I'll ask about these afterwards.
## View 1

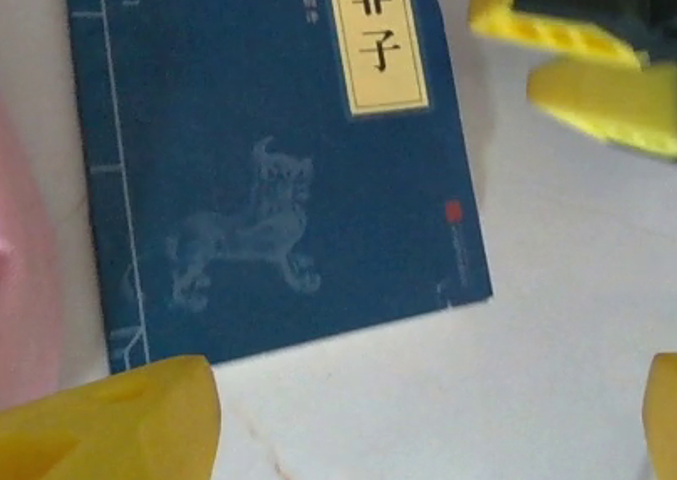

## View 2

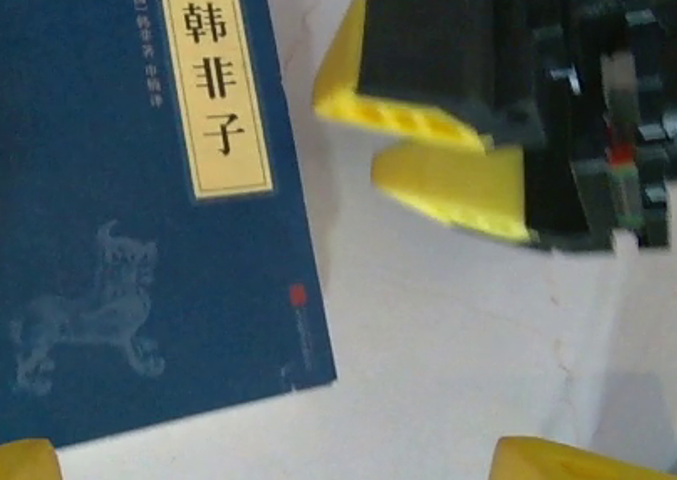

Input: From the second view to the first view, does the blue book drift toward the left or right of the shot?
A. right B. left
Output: A
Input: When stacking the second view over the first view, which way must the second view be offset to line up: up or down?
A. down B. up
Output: B
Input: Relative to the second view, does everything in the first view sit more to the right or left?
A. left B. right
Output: B
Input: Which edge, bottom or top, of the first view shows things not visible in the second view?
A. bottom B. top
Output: A
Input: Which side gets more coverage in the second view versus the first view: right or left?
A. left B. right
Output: B
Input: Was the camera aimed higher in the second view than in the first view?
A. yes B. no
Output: A
